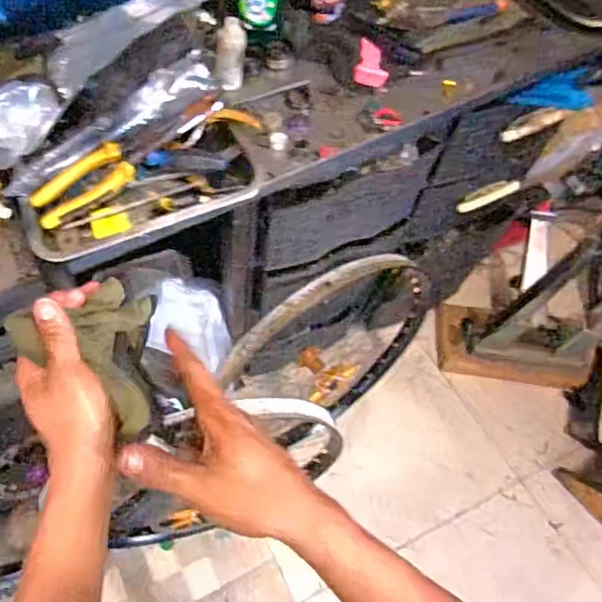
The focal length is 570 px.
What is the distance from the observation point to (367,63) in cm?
88.9

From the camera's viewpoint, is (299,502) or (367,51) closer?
(299,502)

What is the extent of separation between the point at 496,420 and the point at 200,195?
1146 millimetres

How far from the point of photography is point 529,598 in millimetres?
1537

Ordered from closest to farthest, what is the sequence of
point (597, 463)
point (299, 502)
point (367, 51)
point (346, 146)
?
1. point (299, 502)
2. point (346, 146)
3. point (367, 51)
4. point (597, 463)

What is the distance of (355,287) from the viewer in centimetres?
125.4

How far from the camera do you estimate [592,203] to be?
5.826 feet

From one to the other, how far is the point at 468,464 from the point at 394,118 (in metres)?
1.017

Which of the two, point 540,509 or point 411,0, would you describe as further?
point 540,509

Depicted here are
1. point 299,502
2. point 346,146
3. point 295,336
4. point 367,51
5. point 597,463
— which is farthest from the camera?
point 597,463

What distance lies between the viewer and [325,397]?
1261mm

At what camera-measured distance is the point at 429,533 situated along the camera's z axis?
1544 mm

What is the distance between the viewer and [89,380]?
1.269 feet

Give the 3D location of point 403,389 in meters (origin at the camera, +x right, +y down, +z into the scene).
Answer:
(0.232, 0.210, 1.561)

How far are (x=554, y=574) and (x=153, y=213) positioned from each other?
53.18 inches

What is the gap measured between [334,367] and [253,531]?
0.860 m

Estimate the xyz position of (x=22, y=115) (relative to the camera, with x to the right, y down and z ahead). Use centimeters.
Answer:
(-34.0, -22.6, 61.5)

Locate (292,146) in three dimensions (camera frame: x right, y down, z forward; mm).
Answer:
(-20, -227, 814)

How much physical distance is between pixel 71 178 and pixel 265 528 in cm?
44.9

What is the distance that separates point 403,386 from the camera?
1.559 meters

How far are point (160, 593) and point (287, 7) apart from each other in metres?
1.261

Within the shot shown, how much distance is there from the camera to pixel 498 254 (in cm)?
171.8

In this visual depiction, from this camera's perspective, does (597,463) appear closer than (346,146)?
No
